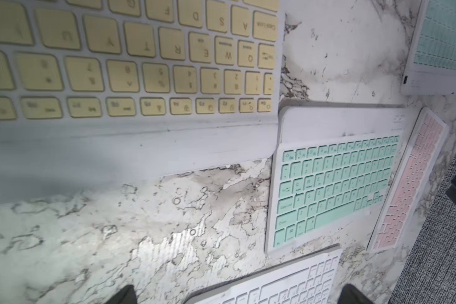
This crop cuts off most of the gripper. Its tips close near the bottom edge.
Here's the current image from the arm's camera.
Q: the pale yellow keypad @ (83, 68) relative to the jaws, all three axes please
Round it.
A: Left by 0.08m, then up by 0.09m, then forward by 0.05m.
